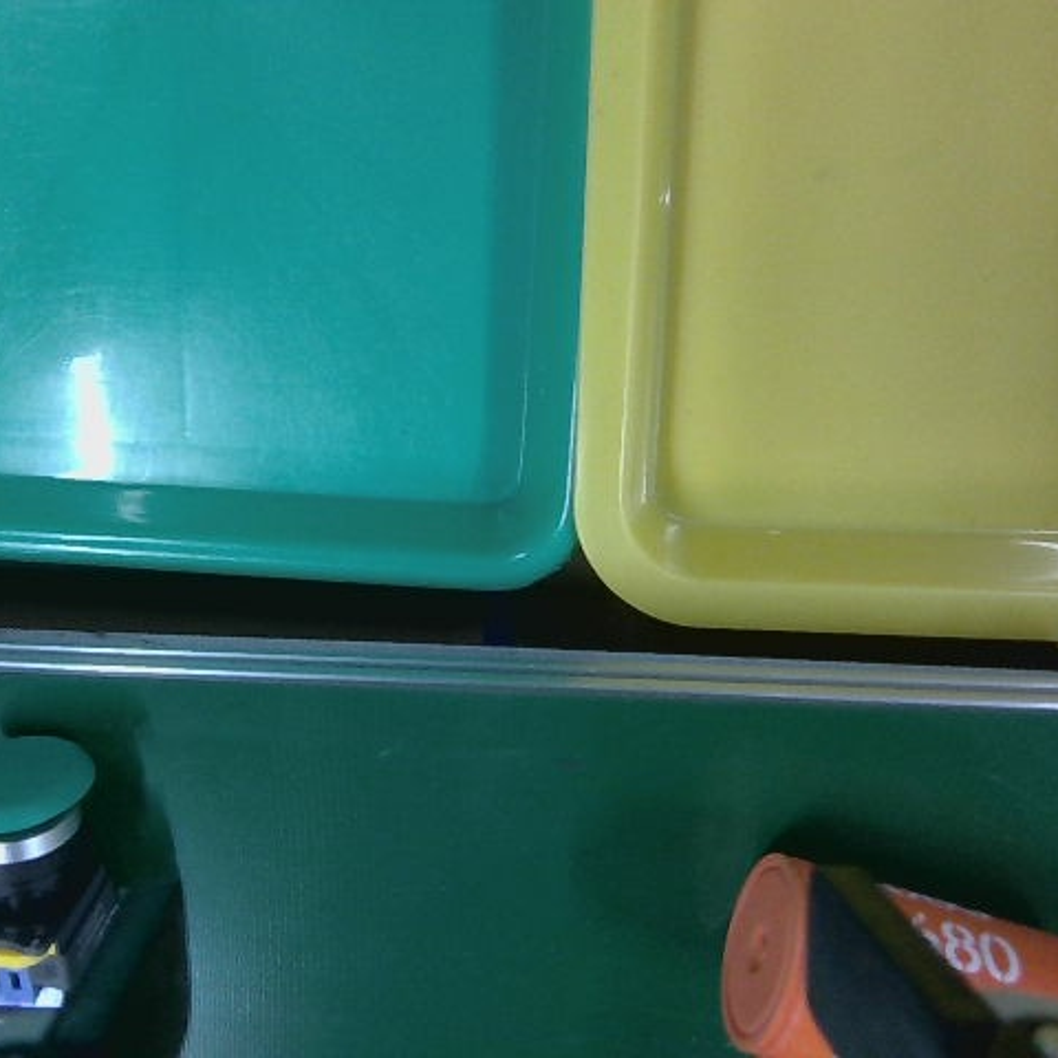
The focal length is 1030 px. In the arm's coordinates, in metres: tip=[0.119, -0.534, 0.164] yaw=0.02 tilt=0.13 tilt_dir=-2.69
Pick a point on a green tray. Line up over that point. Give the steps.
Green tray: pixel (192, 285)
Where the gripper would land: (509, 697)
Offset right in the image ≈ -0.095 m
Offset up in the image ≈ 0.107 m
Image right, in the arm's axes = (cos(yaw), sin(yaw)) = (cos(0.02), sin(0.02)) = (1.000, 0.020)
Image up, in the arm's axes = (-sin(yaw), cos(yaw)) = (-0.020, 1.000)
Move = offset right × image right + offset up × image up = -0.095 × (1.000, 0.020) + 0.107 × (-0.020, 1.000) = (-0.097, 0.105) m
Goal = tip + move = (0.119, -0.534) + (-0.097, 0.105) = (0.022, -0.429) m
Distance to move = √((-0.097)² + 0.105²) = 0.143 m
Lined up to begin with (within 0.02 m)? 0.143 ≥ 0.02, so no
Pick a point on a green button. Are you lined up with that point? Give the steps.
Green button: pixel (16, 783)
Where the gripper would land: (509, 697)
Offset right in the image ≈ -0.124 m
Offset up in the image ≈ -0.021 m
Image right, in the arm's axes = (cos(yaw), sin(yaw)) = (cos(0.02), sin(0.02)) = (1.000, 0.020)
Image up, in the arm's axes = (-sin(yaw), cos(yaw)) = (-0.020, 1.000)
Move = offset right × image right + offset up × image up = -0.124 × (1.000, 0.020) + (-0.021) × (-0.020, 1.000) = (-0.124, -0.023) m
Goal = tip + move = (0.119, -0.534) + (-0.124, -0.023) = (-0.005, -0.557) m
Distance to move = √((-0.124)² + (-0.023)²) = 0.126 m
Lined up (within 0.02 m)? 0.126 ≥ 0.02, so no
